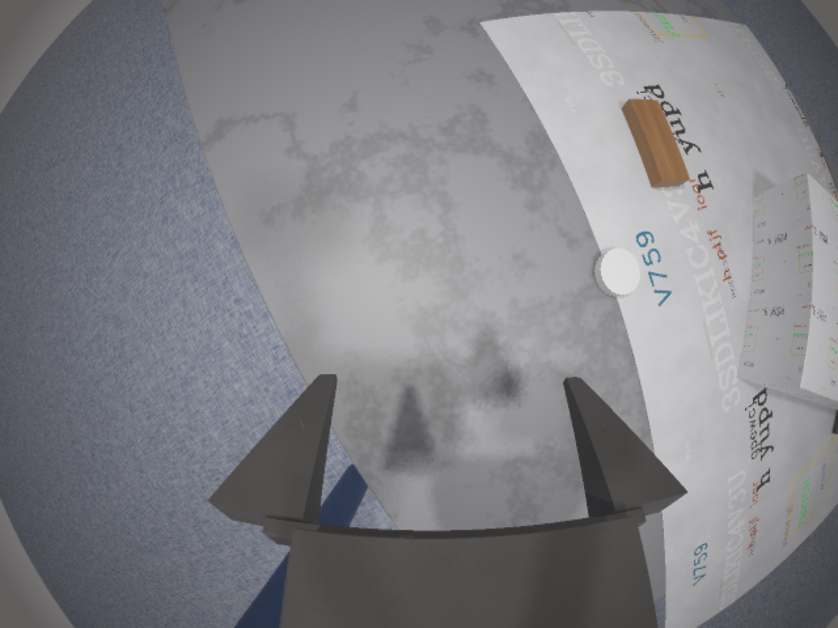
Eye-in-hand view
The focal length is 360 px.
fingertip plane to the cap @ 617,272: 11 cm
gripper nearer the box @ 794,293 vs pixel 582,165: pixel 582,165
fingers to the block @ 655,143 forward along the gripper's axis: 17 cm
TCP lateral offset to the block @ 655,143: right 17 cm
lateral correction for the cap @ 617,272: right
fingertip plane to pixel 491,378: 7 cm
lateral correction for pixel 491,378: right
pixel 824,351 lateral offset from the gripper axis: right 30 cm
